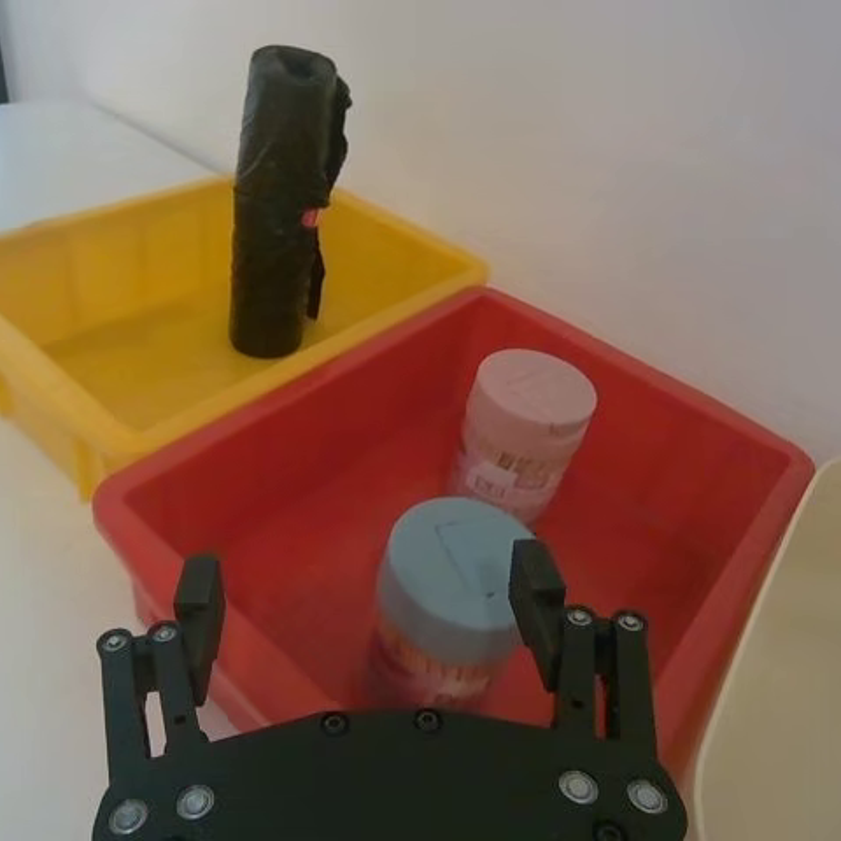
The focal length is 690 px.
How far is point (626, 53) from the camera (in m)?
0.36
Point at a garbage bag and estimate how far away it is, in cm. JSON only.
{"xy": [282, 193], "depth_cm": 33.8}
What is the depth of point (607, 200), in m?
0.40
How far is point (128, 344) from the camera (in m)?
0.40
